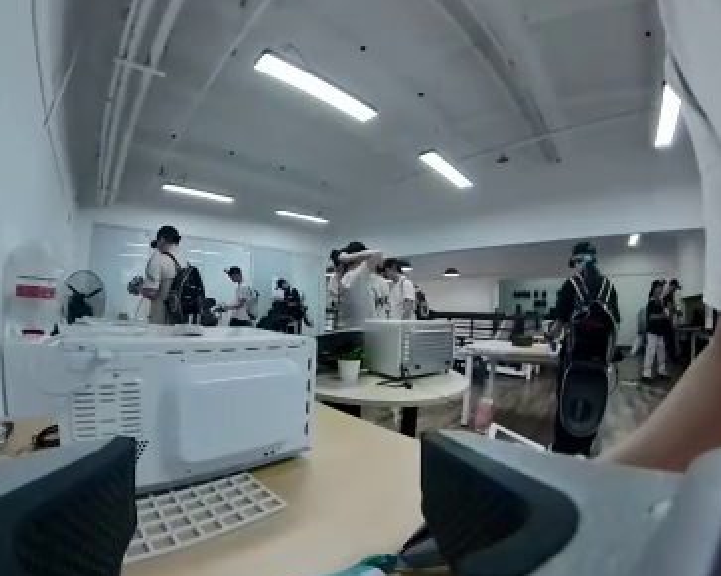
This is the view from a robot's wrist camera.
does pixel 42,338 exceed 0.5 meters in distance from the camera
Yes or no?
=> yes
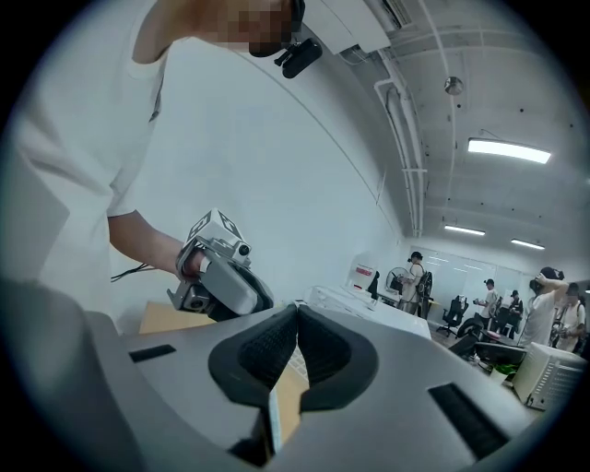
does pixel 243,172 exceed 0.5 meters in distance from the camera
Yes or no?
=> yes
